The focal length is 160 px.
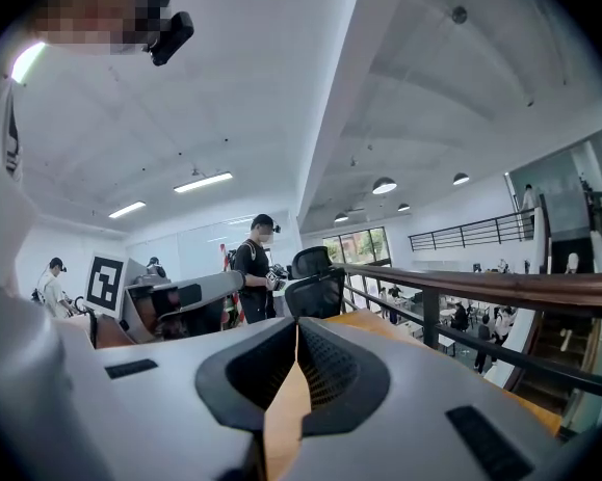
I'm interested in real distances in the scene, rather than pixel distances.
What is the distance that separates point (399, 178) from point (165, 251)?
8.21 metres

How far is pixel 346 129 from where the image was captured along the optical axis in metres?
2.93

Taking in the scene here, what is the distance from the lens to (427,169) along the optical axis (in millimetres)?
4815

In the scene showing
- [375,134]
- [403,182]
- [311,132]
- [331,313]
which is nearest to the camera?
[331,313]

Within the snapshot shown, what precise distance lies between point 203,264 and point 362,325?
3.94 m

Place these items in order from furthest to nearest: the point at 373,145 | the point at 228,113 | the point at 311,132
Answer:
the point at 373,145 → the point at 228,113 → the point at 311,132

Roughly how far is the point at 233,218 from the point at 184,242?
1478mm

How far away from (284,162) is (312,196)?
1637mm

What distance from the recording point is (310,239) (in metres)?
6.27

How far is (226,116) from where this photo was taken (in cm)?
216.1

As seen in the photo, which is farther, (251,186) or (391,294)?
(391,294)

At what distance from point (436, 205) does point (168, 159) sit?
8.68 metres

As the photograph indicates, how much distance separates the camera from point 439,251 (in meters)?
5.53

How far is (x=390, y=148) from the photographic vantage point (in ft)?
11.93

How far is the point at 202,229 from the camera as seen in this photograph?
362.2 cm

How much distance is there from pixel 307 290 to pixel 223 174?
8.640 feet

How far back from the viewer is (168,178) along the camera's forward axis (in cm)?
306.7

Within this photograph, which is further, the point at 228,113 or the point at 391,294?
the point at 391,294

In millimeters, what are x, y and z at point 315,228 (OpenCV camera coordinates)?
(571, -493, 6119)

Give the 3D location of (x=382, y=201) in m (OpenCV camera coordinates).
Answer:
(3.449, -1.702, 6.160)

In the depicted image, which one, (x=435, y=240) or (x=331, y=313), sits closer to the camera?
(x=331, y=313)

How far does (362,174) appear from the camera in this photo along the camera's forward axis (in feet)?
16.06

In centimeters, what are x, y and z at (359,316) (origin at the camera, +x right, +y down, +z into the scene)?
(33.7, 43.9, 82.0)
